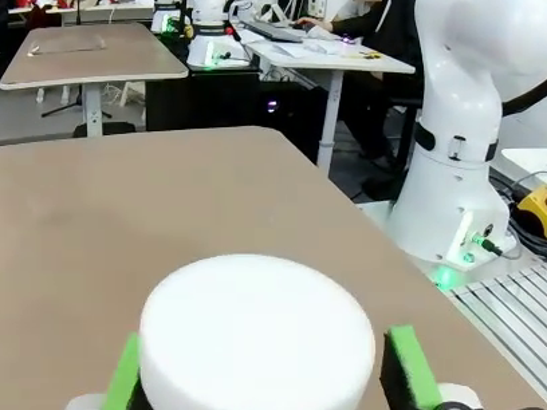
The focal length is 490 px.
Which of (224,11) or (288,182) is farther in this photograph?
(224,11)

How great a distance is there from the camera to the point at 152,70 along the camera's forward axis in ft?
4.833

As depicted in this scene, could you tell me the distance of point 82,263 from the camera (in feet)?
1.290

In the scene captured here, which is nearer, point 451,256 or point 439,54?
point 439,54

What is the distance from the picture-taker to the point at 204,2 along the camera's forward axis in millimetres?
1526

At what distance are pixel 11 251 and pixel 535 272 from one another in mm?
701

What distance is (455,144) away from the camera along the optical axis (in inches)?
23.30

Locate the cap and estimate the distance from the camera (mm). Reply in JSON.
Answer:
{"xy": [256, 347], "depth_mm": 102}

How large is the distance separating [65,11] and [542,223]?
3332 mm

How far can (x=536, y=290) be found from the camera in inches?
25.09

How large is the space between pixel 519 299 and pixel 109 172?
0.569m

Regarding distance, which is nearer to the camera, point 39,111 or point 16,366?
point 16,366

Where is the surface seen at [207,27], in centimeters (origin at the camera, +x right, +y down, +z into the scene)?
(-22.3, -59.8, 155.1)

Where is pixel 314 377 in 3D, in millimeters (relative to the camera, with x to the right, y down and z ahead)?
(8, 35, 95)

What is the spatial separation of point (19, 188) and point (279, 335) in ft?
1.616

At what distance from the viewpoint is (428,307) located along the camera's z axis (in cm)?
37.8

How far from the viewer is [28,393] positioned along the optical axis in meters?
0.265

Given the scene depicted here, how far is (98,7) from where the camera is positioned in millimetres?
3094
